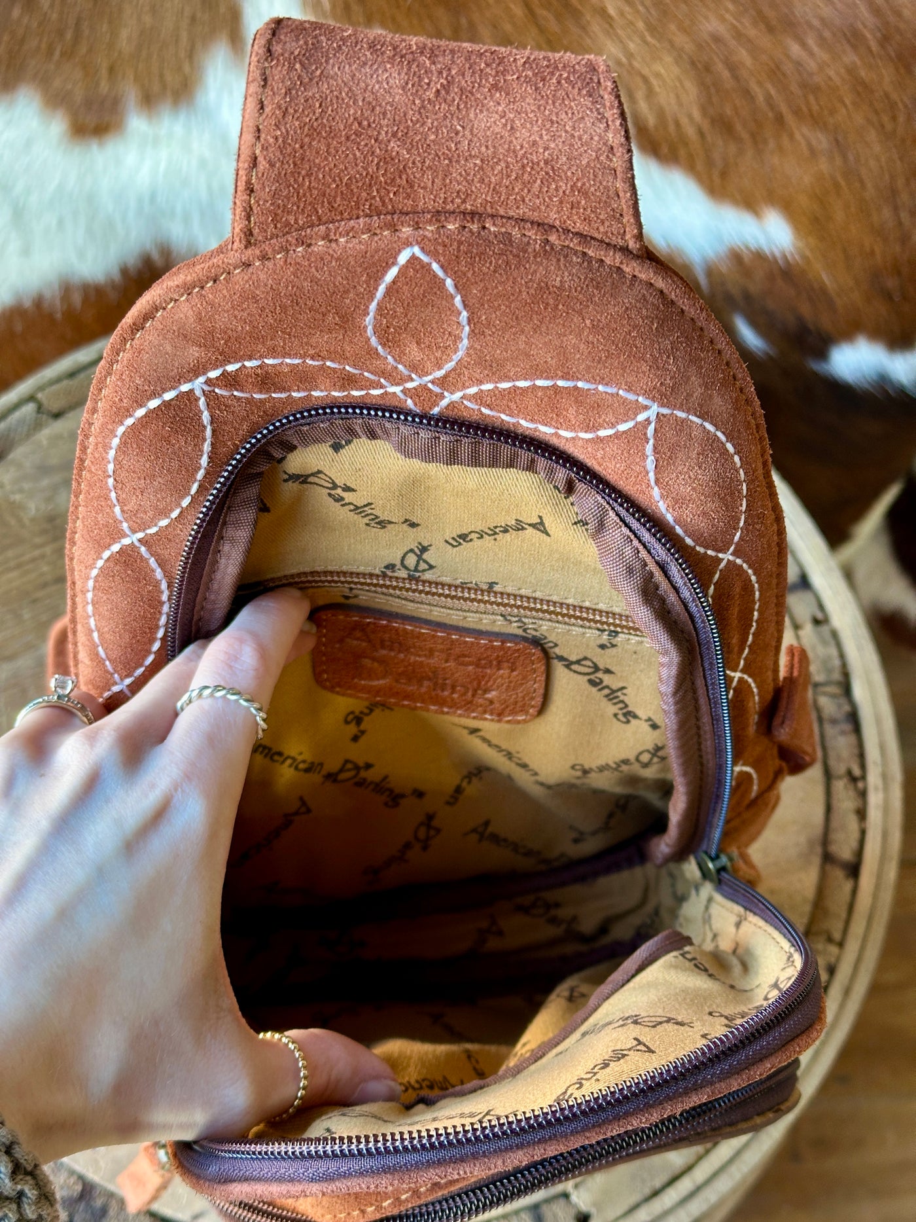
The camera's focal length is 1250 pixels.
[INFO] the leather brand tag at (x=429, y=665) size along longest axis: 66 millimetres
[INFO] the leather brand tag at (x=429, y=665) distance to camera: 357 millimetres
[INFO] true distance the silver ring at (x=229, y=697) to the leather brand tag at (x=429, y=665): 67 millimetres
